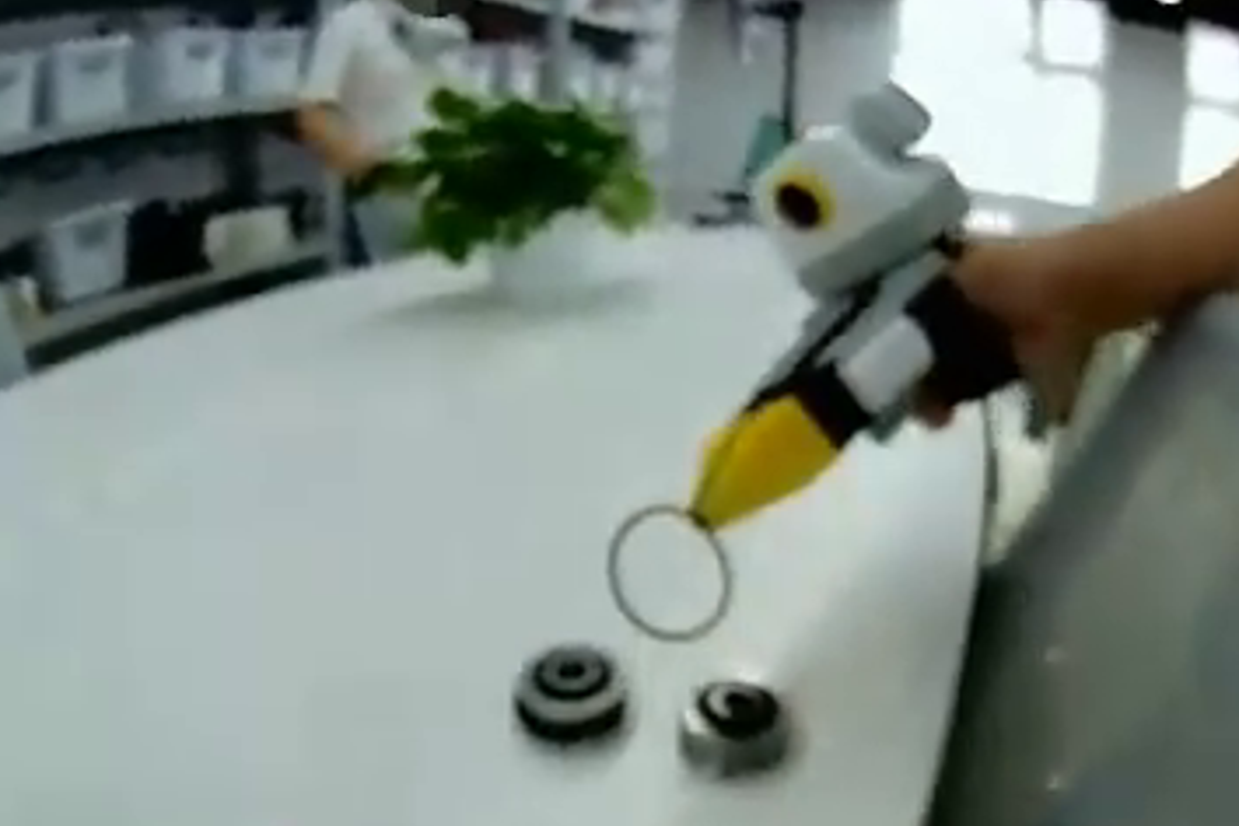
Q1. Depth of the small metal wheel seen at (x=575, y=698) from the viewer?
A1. 26.5 centimeters

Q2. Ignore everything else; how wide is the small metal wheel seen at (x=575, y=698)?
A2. 4.1 centimeters

